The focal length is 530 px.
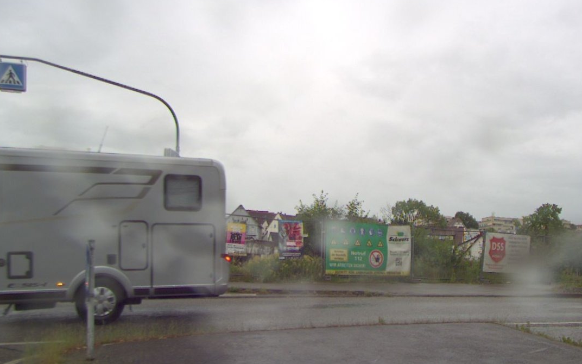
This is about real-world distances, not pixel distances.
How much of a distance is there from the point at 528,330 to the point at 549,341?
0.74m

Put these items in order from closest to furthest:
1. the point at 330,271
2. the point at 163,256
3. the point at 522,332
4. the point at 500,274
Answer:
1. the point at 522,332
2. the point at 163,256
3. the point at 330,271
4. the point at 500,274

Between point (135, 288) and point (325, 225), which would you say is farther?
point (325, 225)

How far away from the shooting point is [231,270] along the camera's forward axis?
9096 millimetres

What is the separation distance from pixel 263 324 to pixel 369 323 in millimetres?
2272

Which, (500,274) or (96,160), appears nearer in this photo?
(96,160)

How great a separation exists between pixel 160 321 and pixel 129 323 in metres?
1.44

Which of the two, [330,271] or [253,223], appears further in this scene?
[330,271]

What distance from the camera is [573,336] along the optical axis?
6.92m

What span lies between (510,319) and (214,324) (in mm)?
4666

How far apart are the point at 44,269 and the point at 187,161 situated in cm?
269

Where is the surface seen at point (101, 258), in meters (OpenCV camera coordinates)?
(-2.96, 1.16, 8.47)

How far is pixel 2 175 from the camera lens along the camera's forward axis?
26.5 ft

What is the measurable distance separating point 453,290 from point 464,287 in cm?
108

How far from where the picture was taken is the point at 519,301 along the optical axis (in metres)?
11.7

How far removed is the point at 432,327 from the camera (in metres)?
7.16

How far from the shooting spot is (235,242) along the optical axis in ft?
30.1

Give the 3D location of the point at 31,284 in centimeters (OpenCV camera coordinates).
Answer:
(-387, 149, 809)

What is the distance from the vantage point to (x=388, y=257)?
60.3 feet

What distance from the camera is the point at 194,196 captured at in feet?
29.6

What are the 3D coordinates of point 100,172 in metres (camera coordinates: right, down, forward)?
(-2.95, -0.13, 8.52)

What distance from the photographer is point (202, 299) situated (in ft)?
29.6

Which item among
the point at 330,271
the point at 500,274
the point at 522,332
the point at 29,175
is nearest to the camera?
the point at 522,332
